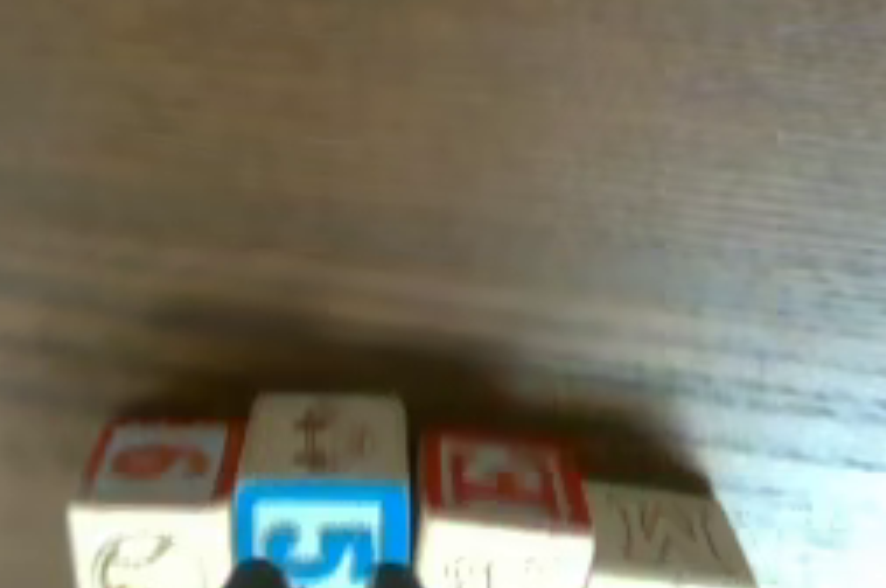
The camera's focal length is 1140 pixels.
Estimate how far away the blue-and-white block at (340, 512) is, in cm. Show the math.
Physical span ≈ 2.9 cm
Edge pixels: (236, 512), (407, 512)
Span in the image = 407 - 236 = 171 px
Distance = focal length × physical span / span in the image = 1140 × 2.9 / 171 = 19.3 cm
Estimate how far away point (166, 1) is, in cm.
19.9
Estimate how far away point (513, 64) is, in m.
0.199
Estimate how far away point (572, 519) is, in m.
0.200
